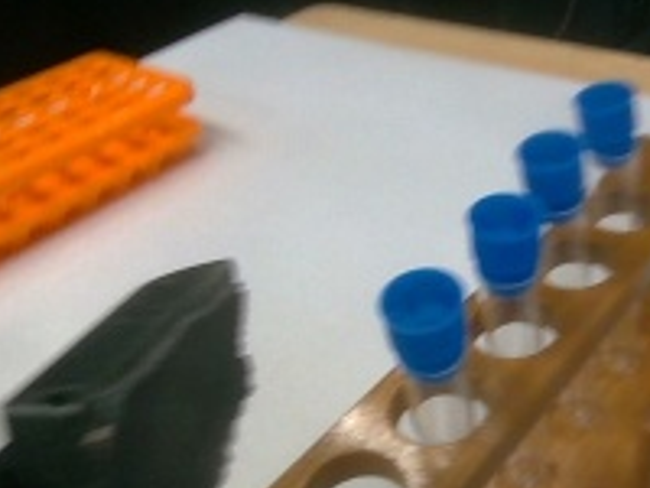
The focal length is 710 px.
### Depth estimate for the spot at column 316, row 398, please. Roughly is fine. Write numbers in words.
Two hundred eighty-eight millimetres.

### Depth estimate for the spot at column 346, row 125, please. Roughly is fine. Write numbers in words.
Four hundred eighty-two millimetres.

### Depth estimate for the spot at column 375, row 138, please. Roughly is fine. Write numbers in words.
Four hundred fifty-nine millimetres.

